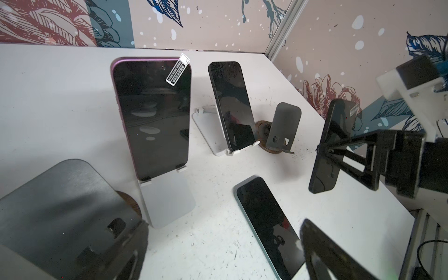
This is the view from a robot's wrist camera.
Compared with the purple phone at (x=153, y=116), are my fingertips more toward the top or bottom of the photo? bottom
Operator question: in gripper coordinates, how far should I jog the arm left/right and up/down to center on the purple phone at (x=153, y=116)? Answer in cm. 7.2 left, then 3.1 up
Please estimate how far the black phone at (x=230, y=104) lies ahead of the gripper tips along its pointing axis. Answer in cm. 21.1
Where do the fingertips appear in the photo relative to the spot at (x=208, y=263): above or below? above
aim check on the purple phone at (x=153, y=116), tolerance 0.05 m no
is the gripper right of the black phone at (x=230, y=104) no
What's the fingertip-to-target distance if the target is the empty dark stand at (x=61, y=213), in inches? 5.7
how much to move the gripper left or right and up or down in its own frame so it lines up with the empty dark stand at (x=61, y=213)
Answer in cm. 13.8 left, then 2.8 down
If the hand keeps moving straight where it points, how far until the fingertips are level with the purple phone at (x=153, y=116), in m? 0.097
